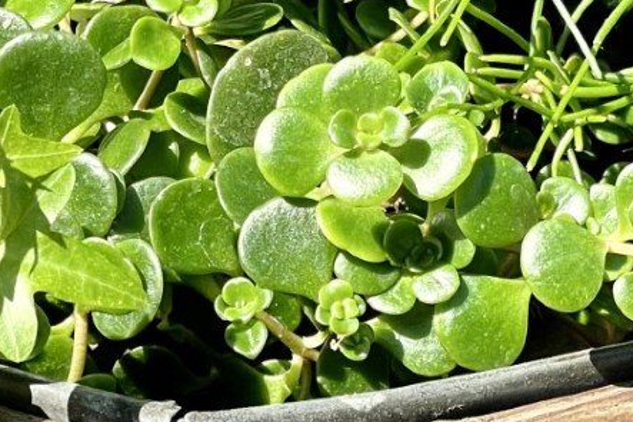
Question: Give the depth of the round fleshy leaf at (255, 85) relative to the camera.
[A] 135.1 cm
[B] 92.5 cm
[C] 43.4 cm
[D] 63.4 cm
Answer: B

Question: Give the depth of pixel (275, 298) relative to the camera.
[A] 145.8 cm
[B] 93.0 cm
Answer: B

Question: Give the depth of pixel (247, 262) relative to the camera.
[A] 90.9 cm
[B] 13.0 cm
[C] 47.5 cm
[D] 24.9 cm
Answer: A

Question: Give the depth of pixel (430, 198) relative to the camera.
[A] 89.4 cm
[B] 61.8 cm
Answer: A

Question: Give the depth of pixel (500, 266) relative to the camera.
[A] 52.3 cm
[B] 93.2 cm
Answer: B

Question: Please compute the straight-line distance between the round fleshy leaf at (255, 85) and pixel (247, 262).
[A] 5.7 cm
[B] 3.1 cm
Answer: A

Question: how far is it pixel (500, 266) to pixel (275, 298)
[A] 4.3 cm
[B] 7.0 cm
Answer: B

